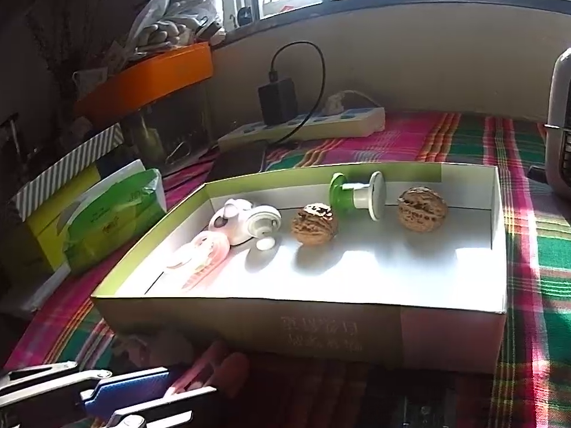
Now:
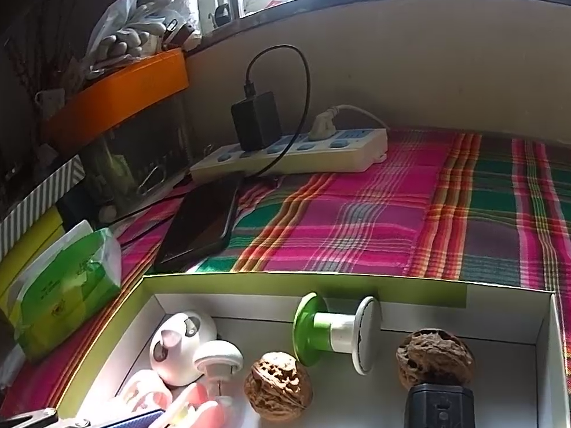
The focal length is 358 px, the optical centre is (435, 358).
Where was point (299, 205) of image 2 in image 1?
[318, 154]
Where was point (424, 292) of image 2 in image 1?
[413, 173]
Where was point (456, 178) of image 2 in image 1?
[439, 138]
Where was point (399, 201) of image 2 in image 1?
[395, 150]
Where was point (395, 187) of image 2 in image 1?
[392, 144]
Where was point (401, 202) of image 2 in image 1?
[397, 151]
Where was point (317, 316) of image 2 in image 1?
[344, 185]
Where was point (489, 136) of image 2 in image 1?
[466, 115]
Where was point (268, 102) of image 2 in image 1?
[289, 86]
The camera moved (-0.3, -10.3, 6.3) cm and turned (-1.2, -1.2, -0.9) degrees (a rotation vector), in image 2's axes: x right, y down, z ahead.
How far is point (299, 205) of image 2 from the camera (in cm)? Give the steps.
In image 1: (318, 154)
Lens distortion: too large to triangulate
Depth ~ 26.2 cm
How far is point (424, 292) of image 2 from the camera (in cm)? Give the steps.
In image 1: (413, 173)
Lens distortion: too large to triangulate
Depth ~ 15.4 cm
